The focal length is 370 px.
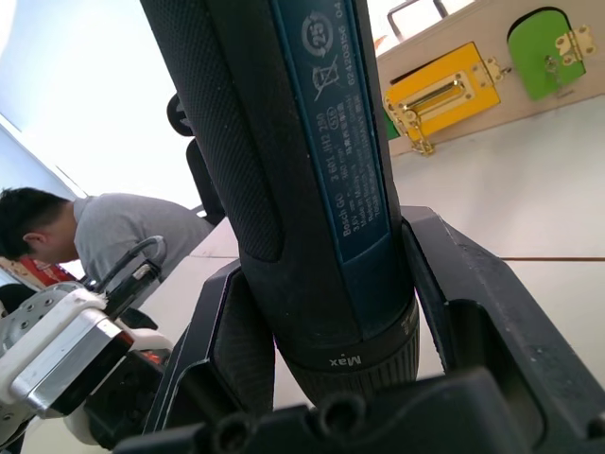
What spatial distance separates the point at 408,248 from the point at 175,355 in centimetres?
4.7

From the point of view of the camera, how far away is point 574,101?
0.338 metres

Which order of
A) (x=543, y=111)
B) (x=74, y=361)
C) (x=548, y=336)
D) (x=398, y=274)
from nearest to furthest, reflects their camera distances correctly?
(x=548, y=336)
(x=398, y=274)
(x=74, y=361)
(x=543, y=111)

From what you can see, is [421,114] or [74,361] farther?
[421,114]

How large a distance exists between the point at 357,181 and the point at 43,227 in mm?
1143

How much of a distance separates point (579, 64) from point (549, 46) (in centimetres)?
3.0

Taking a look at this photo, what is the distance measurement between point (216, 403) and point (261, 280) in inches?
0.88

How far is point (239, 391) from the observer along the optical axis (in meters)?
0.064

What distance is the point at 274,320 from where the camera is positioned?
0.249 feet

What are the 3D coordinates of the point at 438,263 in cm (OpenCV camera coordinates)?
(2.3, 0.6, 6.2)

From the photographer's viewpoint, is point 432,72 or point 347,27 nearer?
point 347,27

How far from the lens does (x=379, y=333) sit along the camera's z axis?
2.98 inches

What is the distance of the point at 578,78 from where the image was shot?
32.1 centimetres

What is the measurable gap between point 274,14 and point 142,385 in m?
0.173

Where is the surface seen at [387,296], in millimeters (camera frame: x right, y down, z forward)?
(17, 14, 73)

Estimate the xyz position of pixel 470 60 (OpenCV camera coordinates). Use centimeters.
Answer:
(16.2, -16.0, 35.4)

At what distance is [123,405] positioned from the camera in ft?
0.530

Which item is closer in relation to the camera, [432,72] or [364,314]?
[364,314]

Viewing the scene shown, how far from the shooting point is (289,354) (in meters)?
0.082

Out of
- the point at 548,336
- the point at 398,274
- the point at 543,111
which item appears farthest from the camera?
the point at 543,111

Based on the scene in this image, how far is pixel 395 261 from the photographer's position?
0.073 metres

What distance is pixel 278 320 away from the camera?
75 millimetres

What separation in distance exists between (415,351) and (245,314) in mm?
42
